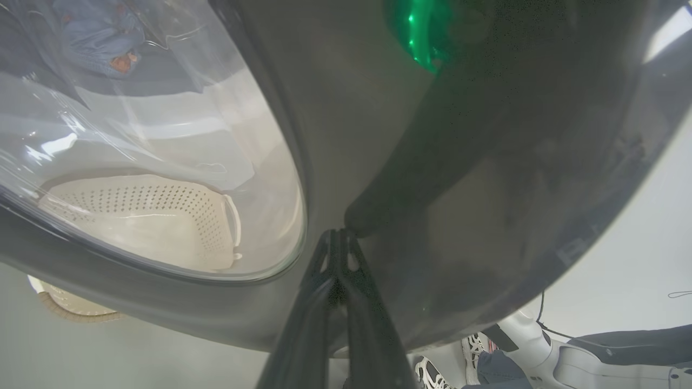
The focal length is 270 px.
Query: How far does point column 135, row 361 lie from the point of view of this shot?
[a] 12.5 cm
[b] 88.7 cm
[c] 46.2 cm
[d] 24.0 cm
Result: [c] 46.2 cm
Query: How far from the camera would you say point column 106, row 371 is?
[a] 140.3 cm
[b] 42.9 cm
[c] 77.6 cm
[d] 253.8 cm
Result: [b] 42.9 cm
Query: what depth is point column 104, row 351 at
[a] 43.6 cm
[b] 10.5 cm
[c] 5.2 cm
[d] 21.4 cm
Result: [a] 43.6 cm
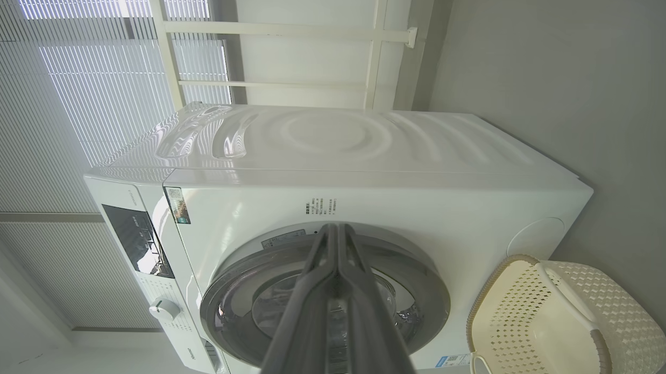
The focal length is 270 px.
Query: How far does point column 401, row 160 lie from the point of view of this shot?
[a] 24.0 cm
[b] 98.7 cm
[c] 48.7 cm
Result: [c] 48.7 cm
Query: How far from the camera would you say point column 484, row 286 is?
[a] 11.0 cm
[b] 24.1 cm
[c] 52.8 cm
Result: [c] 52.8 cm
Query: what depth is point column 56, row 213 at
[a] 47.1 cm
[b] 85.2 cm
[c] 278.4 cm
[d] 154.0 cm
Result: [d] 154.0 cm
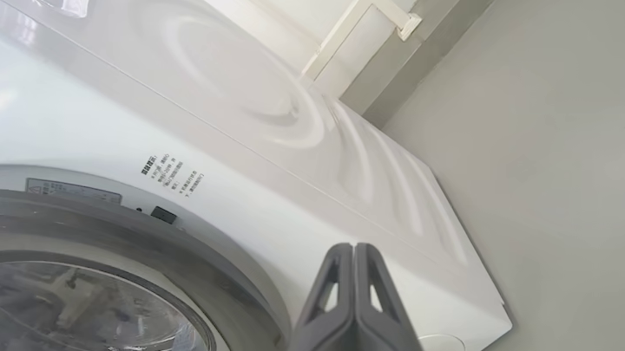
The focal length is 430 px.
Query: How far does point column 185, row 345 lie from the point of view of this shot?
[a] 30.1 cm
[b] 53.3 cm
[c] 17.0 cm
[d] 9.6 cm
Result: [b] 53.3 cm
Query: How far from the camera would you say point column 206, row 219 is?
[a] 41.3 cm
[b] 29.3 cm
Result: [a] 41.3 cm
Query: what depth is point column 496, row 290 at
[a] 40.6 cm
[b] 61.6 cm
Result: [b] 61.6 cm
